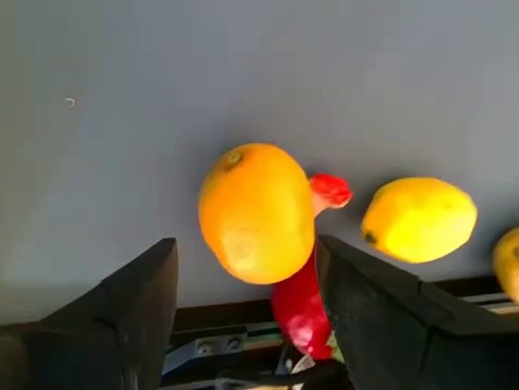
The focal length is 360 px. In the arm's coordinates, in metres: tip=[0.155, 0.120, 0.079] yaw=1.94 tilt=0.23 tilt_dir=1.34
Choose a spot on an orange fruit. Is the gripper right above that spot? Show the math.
Orange fruit: pixel (256, 197)
Spot straight below the gripper: (196, 152)
Gap right in the picture ≈ 0.020 m
Gap up in the picture ≈ -0.007 m
Picture right, in the arm's axes = (cos(yaw), sin(yaw)) = (cos(1.94), sin(1.94)) = (-0.361, 0.933)
Picture up, in the arm's axes = (-sin(yaw), cos(yaw)) = (-0.933, -0.361)
Move = gap right × picture right + gap up × picture up = 0.020 × (-0.361, 0.933) + (-0.007) × (-0.933, -0.361) = (-0.001, 0.021) m
New position = tip + move = (0.155, 0.120) + (-0.001, 0.021) = (0.154, 0.141) m
Length of the move = √((-0.001)² + 0.021²) = 0.021 m
Lined up (within 0.02 m)? 0.021 ≥ 0.02, so no
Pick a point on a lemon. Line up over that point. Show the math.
Lemon: pixel (420, 218)
Spot straight below the gripper: (196, 152)
Gap right in the picture ≈ 0.119 m
Gap up in the picture ≈ -0.034 m
Picture right, in the arm's axes = (cos(yaw), sin(yaw)) = (cos(1.94), sin(1.94)) = (-0.361, 0.933)
Picture up, in the arm's axes = (-sin(yaw), cos(yaw)) = (-0.933, -0.361)
Move = gap right × picture right + gap up × picture up = 0.119 × (-0.361, 0.933) + (-0.034) × (-0.933, -0.361) = (-0.011, 0.123) m
New position = tip + move = (0.155, 0.120) + (-0.011, 0.123) = (0.144, 0.243) m
Length of the move = √((-0.011)² + 0.123²) = 0.123 m
Lined up before moving (within 0.02 m)? 0.123 ≥ 0.02, so no
